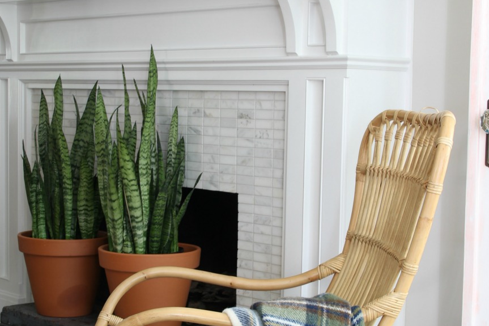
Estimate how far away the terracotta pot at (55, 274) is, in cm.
293.4
